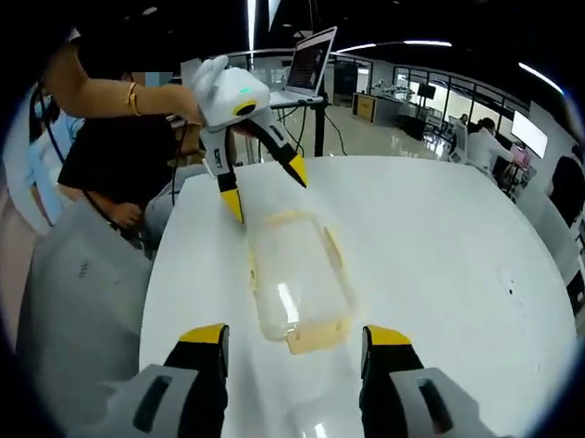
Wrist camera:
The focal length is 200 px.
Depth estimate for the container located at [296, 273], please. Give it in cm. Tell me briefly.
The camera sees the container located at [296, 273] at a depth of 23.3 centimetres.
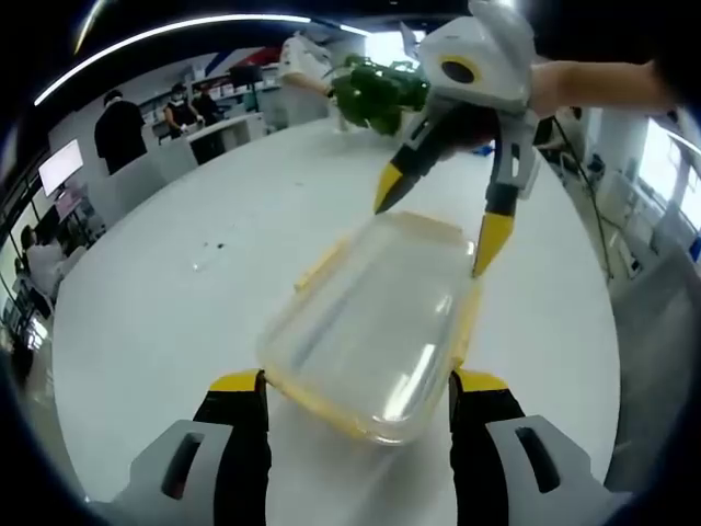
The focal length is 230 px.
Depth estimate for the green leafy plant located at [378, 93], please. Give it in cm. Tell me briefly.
The camera sees the green leafy plant located at [378, 93] at a depth of 48.6 centimetres.
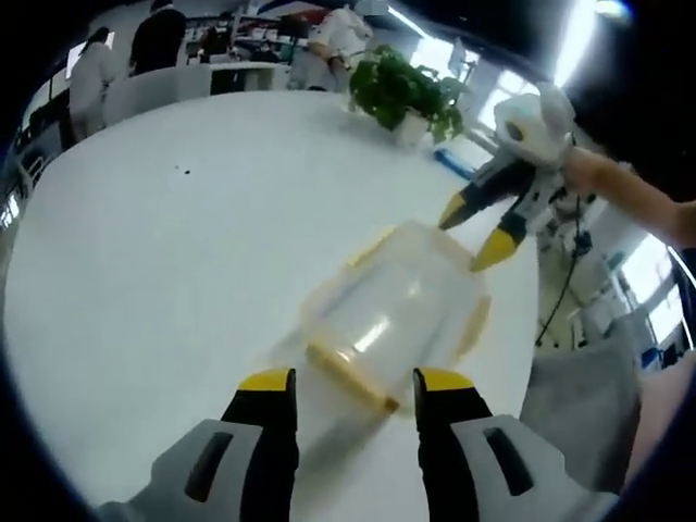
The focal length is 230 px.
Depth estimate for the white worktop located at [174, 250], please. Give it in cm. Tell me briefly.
The camera sees the white worktop located at [174, 250] at a depth of 19.7 centimetres.
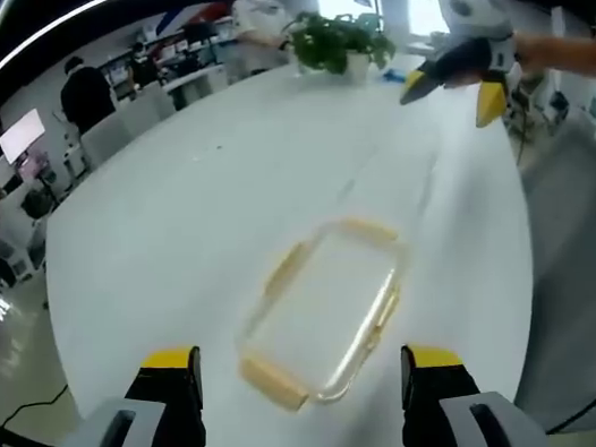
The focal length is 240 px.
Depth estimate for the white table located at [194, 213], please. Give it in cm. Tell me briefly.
The camera sees the white table located at [194, 213] at a depth of 34.6 centimetres.
